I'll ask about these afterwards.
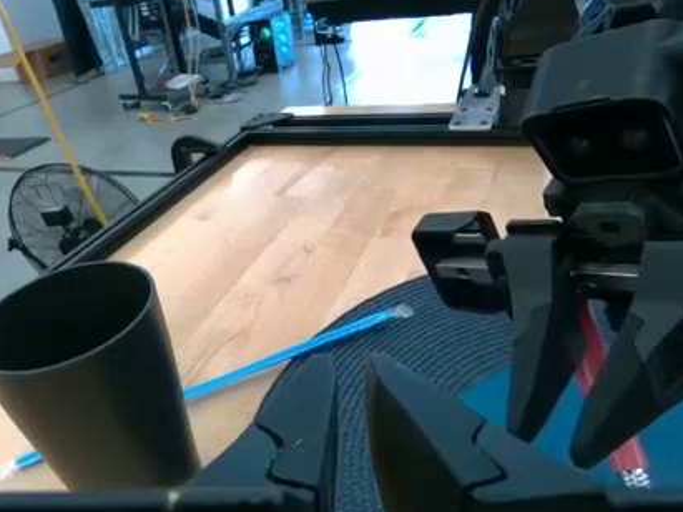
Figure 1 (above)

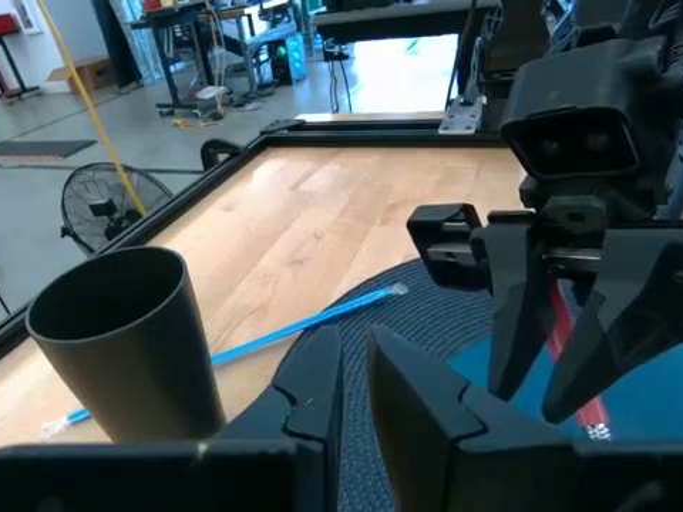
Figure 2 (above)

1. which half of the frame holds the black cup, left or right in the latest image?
Left
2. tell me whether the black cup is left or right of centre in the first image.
Left
